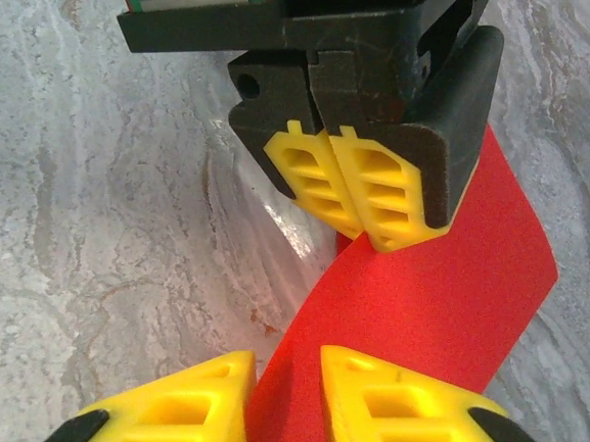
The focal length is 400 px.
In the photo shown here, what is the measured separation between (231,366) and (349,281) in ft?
0.21

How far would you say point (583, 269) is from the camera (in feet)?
0.77

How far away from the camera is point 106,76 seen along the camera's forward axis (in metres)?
0.16

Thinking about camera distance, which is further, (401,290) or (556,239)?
(556,239)

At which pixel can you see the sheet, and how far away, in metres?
(437,298), 0.160 metres

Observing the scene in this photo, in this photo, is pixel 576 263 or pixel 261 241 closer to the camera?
pixel 261 241

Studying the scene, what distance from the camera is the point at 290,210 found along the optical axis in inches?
6.73

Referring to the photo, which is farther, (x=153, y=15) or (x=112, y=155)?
(x=112, y=155)

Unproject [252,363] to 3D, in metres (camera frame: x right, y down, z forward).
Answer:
(-0.009, 0.031, 0.085)

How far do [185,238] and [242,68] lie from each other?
78mm

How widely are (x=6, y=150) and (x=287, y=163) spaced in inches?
4.00

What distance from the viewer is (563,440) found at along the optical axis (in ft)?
0.60

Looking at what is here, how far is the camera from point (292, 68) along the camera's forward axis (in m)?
0.08

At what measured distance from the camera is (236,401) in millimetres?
67

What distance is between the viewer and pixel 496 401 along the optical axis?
17.7 cm

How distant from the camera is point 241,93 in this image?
94 millimetres

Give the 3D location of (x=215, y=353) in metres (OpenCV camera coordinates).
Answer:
(-0.028, 0.046, 0.138)

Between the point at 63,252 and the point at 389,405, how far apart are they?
0.11 meters
